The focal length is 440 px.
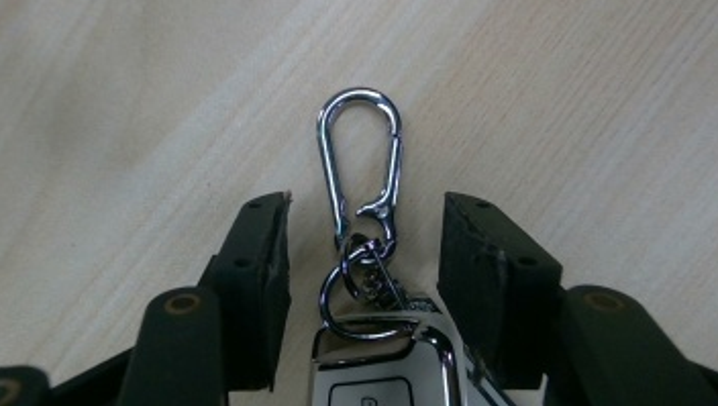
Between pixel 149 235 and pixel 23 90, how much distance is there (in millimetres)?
54

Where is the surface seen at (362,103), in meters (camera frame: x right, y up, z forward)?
(0.001, 0.027, 0.120)

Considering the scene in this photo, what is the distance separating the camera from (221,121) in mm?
118

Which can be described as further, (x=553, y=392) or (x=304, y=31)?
(x=304, y=31)

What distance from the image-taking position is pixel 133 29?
11.7 cm

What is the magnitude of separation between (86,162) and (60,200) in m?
0.013

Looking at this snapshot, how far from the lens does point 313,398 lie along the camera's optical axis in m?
0.104

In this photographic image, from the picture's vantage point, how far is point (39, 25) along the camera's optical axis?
11.6 cm

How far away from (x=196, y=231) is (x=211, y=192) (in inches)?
0.45

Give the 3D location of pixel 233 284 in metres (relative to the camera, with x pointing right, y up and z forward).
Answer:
(-0.020, -0.013, 0.070)

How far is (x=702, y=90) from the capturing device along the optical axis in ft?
0.405

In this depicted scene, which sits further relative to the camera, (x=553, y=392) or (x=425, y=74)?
(x=425, y=74)

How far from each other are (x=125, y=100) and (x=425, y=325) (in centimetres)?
9.8

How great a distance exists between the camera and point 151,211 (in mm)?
118

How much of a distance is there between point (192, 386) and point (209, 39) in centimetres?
9.6

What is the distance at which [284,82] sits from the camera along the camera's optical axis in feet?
0.390

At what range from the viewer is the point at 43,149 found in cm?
11.7

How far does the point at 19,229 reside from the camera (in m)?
0.117

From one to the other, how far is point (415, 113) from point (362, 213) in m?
0.031

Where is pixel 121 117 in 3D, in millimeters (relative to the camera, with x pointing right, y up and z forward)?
(-66, 24, 117)
